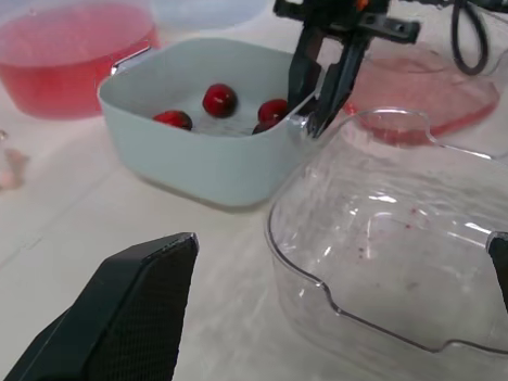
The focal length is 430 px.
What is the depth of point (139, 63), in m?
0.353
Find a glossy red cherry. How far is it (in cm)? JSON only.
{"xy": [220, 98], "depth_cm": 38.5}
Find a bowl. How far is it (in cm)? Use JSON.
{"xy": [380, 228], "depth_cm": 30.2}
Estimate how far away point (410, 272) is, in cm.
27.5
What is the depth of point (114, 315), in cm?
6.1
